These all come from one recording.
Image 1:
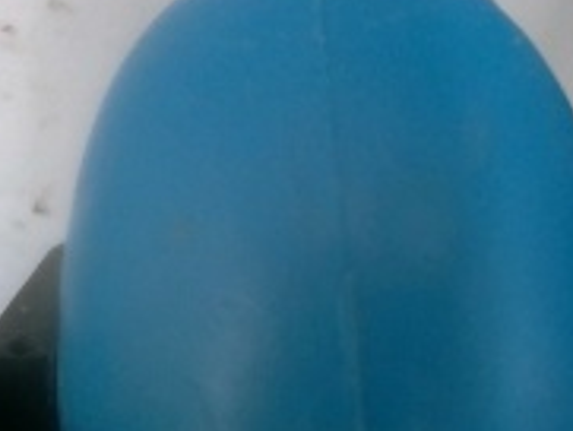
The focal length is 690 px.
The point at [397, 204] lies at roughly seven centimetres from the camera.
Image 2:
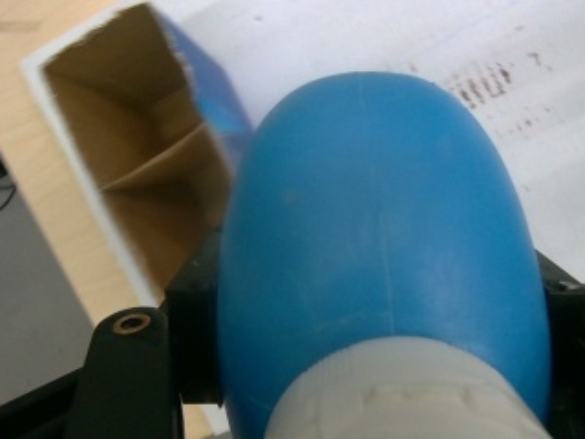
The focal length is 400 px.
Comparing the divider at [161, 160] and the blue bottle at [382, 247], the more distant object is the divider.
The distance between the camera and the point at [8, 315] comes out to one hundred thirty-two centimetres.
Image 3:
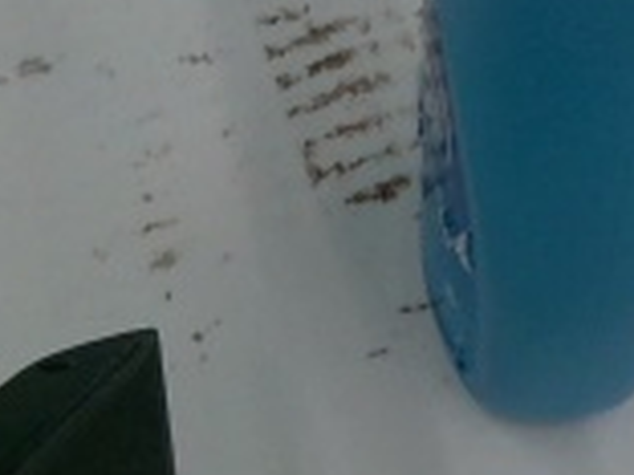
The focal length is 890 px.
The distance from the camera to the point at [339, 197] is twenty-three centimetres.
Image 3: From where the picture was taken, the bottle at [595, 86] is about eleven centimetres away.
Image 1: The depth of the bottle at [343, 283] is seven centimetres.
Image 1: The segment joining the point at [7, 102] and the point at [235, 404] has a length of twenty-six centimetres.
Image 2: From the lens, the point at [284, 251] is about seven centimetres away.
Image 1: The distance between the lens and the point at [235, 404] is seven centimetres.
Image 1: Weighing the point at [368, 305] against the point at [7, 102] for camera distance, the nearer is the point at [368, 305].
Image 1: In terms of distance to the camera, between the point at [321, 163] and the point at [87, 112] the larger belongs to the point at [87, 112].
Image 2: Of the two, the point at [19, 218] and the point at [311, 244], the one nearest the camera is the point at [311, 244].
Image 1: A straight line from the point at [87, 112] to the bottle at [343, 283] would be twenty-five centimetres long.
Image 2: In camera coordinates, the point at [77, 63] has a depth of thirty-three centimetres.
